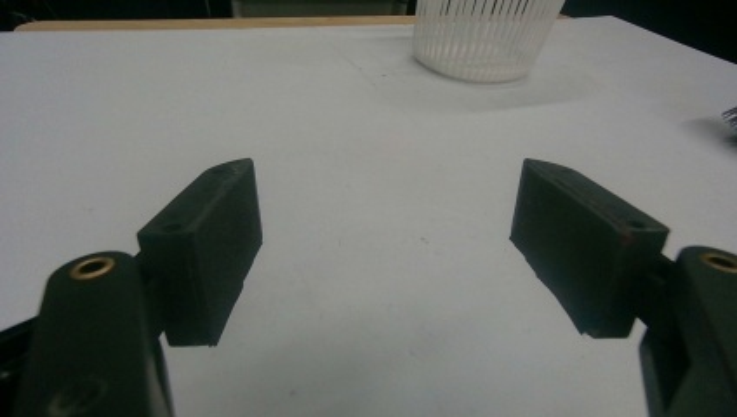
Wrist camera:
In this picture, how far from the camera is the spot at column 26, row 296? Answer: Approx. 13.7 centimeters.
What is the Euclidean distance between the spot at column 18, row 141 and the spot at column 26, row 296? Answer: Approx. 11.7 centimeters.
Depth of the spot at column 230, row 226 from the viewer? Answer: Approx. 9.0 centimeters.
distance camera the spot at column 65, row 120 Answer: Approx. 22.4 centimeters.
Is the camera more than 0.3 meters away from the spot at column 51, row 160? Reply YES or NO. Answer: NO.
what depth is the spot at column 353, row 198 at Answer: Approx. 20.4 centimeters.
